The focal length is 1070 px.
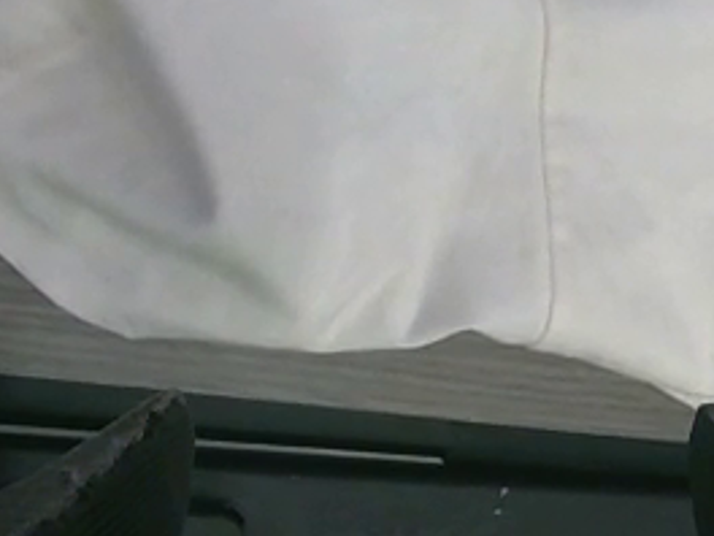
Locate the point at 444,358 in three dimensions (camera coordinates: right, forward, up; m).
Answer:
(0.026, 0.314, -0.027)

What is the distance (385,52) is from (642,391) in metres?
0.155

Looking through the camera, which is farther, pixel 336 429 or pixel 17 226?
pixel 336 429

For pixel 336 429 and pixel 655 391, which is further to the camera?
pixel 655 391

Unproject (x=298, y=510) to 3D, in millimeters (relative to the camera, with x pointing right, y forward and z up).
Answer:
(-16, 308, -70)

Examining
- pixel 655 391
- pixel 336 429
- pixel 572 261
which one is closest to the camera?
pixel 572 261

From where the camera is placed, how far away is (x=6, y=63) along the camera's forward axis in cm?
25.2

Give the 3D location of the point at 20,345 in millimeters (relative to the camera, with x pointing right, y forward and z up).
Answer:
(-82, 269, -19)

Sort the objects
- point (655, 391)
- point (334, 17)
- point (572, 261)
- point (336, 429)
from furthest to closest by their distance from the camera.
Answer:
point (655, 391)
point (336, 429)
point (572, 261)
point (334, 17)

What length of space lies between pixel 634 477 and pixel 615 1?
0.165m

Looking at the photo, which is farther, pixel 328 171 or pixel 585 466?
pixel 585 466

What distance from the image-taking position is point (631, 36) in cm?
28.3

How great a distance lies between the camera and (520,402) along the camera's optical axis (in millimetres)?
329

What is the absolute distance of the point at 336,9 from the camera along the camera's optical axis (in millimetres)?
252

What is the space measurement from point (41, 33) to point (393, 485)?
15.8cm

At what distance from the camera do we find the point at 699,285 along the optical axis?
0.315 metres

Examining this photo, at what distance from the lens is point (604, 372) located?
13.28 inches

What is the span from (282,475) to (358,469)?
24mm

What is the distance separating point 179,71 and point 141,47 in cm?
1.2

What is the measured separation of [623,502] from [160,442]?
25.2 cm

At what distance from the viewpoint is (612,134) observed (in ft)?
0.951

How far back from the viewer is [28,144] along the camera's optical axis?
257 millimetres

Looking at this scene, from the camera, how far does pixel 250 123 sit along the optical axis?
251 millimetres
